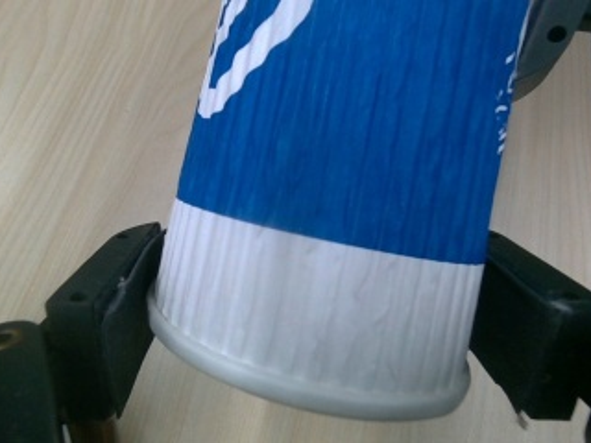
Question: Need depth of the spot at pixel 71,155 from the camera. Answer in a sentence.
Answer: Its depth is about 23.2 cm.

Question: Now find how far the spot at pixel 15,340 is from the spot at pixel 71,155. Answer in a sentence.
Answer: It comes to 20.5 cm.

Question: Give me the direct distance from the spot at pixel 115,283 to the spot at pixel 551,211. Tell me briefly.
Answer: roughly 23.7 cm

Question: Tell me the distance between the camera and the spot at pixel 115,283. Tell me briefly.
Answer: 6.9 cm from the camera.

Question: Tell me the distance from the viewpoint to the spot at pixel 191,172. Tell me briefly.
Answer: 7.1 cm.

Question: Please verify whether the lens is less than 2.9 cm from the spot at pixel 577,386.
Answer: no

